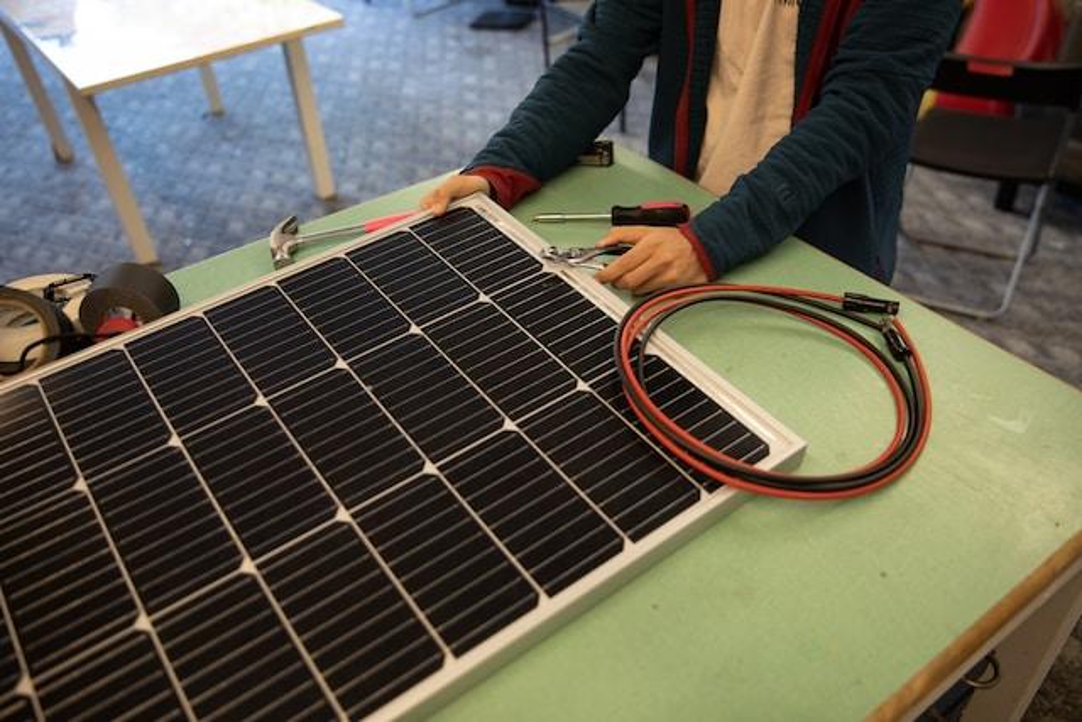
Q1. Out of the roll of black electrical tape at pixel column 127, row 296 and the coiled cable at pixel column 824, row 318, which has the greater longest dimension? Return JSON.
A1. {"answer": "coiled cable"}

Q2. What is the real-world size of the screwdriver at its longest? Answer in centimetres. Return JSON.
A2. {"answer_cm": 19.2}

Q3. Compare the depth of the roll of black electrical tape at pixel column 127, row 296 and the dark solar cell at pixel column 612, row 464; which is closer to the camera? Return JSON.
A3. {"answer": "dark solar cell"}

